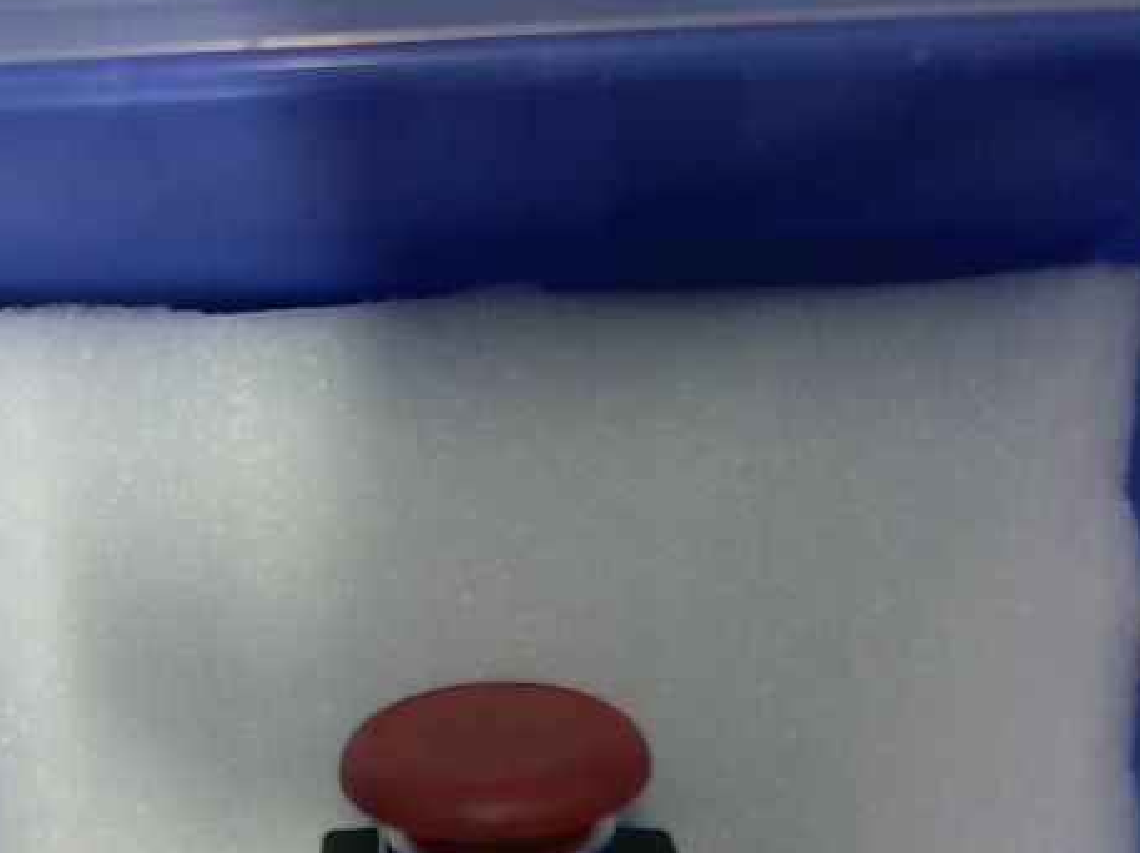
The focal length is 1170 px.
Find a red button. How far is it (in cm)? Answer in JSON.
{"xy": [485, 771], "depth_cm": 14.3}
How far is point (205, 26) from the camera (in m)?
0.147
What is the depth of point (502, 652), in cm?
18.9
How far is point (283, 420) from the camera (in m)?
0.185
